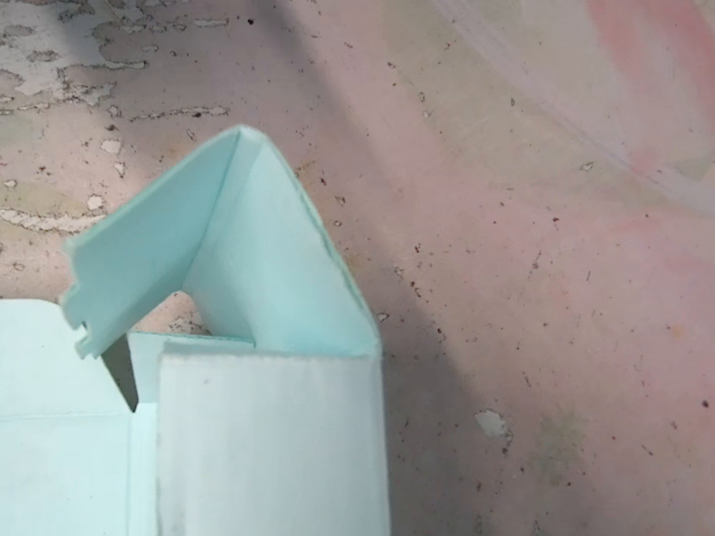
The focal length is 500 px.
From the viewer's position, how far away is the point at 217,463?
0.235 feet

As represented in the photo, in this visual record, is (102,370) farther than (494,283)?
No

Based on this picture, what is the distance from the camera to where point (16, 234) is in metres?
0.18

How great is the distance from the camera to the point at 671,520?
222mm

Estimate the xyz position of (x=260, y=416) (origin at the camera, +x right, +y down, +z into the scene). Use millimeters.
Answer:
(-15, 22, 77)

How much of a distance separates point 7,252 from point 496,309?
0.20 meters

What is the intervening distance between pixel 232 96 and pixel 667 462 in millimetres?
244

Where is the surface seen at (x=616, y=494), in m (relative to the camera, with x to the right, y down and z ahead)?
(0.107, 0.090, 0.219)

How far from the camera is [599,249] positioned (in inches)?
10.41

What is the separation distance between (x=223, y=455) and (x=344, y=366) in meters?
0.03

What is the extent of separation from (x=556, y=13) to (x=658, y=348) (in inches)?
6.99

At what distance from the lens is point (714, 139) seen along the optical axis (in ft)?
1.03

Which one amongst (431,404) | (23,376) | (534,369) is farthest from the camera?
(534,369)

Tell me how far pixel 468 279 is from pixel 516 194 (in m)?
0.05

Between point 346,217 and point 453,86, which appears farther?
point 453,86

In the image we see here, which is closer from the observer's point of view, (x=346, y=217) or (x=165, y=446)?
(x=165, y=446)

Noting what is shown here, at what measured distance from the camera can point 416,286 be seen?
0.23 meters

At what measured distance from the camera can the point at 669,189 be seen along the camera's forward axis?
292mm

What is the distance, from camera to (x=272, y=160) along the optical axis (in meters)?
0.09

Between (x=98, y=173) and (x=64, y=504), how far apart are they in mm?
125

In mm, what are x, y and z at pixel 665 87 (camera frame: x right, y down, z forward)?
(163, -88, 318)

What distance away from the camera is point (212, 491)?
70 mm

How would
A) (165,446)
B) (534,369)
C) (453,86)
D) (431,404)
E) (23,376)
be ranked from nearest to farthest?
(165,446)
(23,376)
(431,404)
(534,369)
(453,86)
